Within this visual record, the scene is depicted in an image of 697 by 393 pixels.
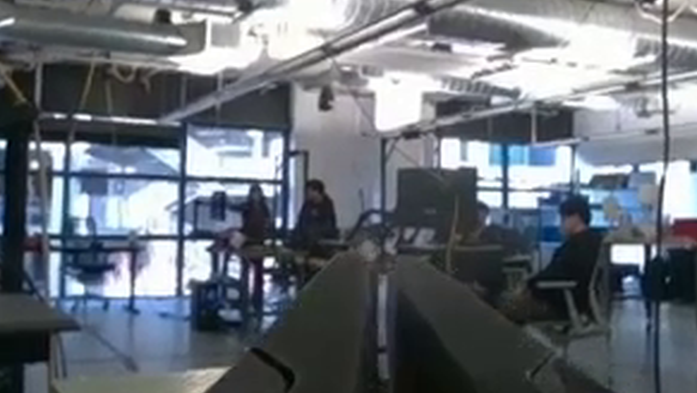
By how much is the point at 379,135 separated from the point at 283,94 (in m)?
0.695

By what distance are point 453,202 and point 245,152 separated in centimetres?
140.2

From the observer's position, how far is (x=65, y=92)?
4.932 metres

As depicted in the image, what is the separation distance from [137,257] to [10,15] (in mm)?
1651

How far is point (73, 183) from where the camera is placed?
481.5cm

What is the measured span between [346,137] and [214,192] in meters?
0.943

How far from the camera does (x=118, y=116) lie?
16.323 ft

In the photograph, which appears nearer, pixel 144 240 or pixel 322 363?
pixel 322 363

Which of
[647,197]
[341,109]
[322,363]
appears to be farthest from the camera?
[341,109]

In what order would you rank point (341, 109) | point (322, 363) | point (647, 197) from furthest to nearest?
point (341, 109)
point (647, 197)
point (322, 363)

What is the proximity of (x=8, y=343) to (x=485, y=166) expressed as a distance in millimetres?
4197

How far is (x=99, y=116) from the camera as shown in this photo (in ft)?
16.240

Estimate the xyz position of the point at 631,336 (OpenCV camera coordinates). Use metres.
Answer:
(1.739, 0.860, 4.934)

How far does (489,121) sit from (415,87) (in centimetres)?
54.3

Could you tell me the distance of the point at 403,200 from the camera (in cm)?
466.0

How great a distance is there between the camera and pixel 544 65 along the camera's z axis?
527.3cm

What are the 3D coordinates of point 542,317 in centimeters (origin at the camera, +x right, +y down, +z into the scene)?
(109.7, 68.3, 452.8)

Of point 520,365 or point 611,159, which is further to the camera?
point 611,159

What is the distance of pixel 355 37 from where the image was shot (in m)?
4.904

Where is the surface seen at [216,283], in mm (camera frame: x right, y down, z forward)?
(-828, 541, 4866)

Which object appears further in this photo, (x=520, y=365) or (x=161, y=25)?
(x=161, y=25)

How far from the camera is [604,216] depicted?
482.9cm

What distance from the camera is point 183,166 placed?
4.971 metres
